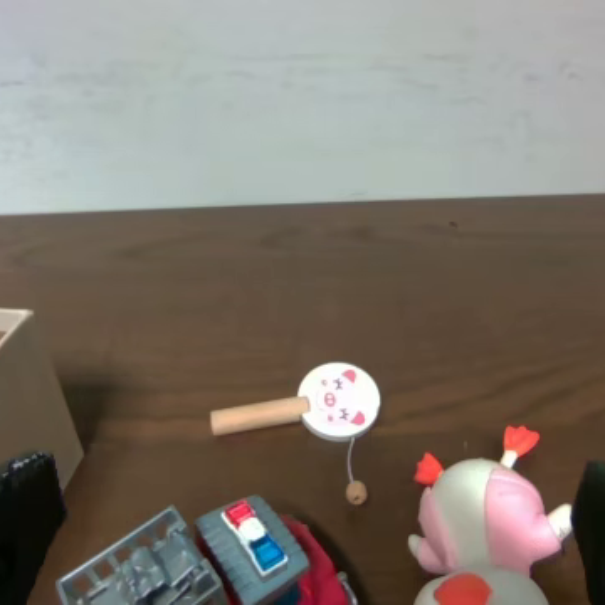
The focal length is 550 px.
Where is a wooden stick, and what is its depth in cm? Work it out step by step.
Location: (264, 414)
Opposite edges: (210, 424), (308, 407)
Size in pixels = √((308 − 210)² + (424 − 407)²) = 99 px
Real size ≈ 5.8 cm
Depth = focal length × real size / size in pixels = 550 × 5.8 / 99 = 32.2 cm
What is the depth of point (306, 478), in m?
0.300
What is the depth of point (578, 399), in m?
0.349
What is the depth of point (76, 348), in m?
0.402
